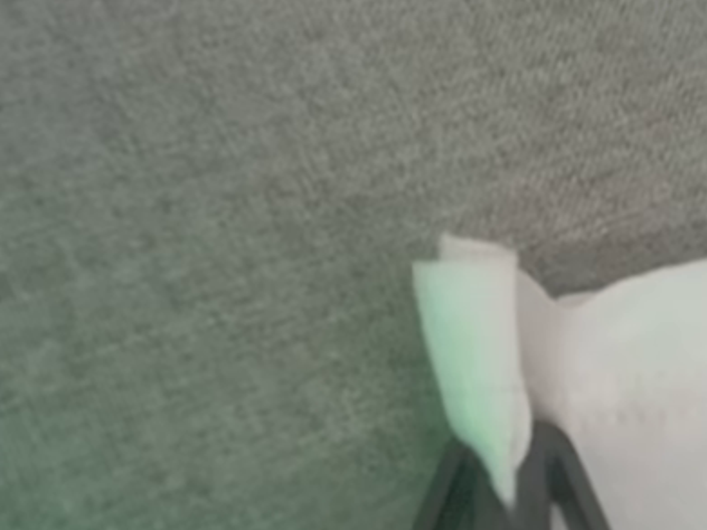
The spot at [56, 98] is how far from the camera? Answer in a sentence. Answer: I'd say 9.2cm.
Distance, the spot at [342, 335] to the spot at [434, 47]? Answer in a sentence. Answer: The distance is about 3.2cm.
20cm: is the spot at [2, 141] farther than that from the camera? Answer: No
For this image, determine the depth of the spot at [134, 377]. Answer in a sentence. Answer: It's roughly 8.6cm from the lens.
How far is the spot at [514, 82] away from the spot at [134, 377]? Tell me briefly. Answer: About 4.9cm apart.
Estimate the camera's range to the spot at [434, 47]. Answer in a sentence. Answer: I'd say 9.5cm.
